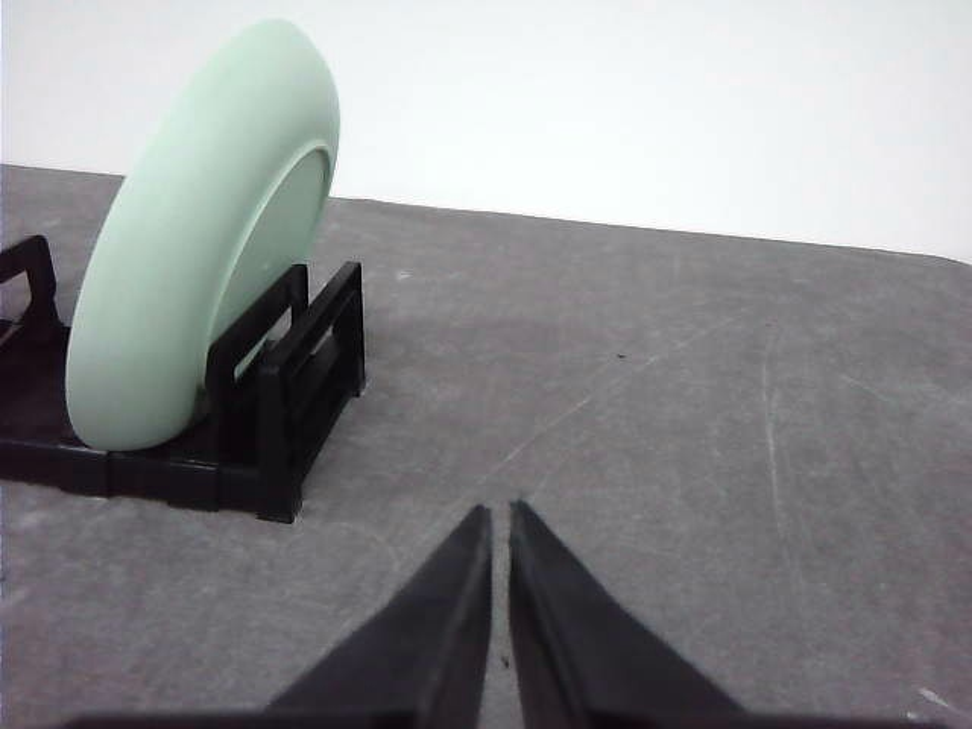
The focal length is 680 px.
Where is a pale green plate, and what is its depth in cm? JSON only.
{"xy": [217, 205], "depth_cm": 23.2}
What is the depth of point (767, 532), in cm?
32.1
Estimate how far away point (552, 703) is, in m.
0.080
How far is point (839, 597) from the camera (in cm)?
28.9
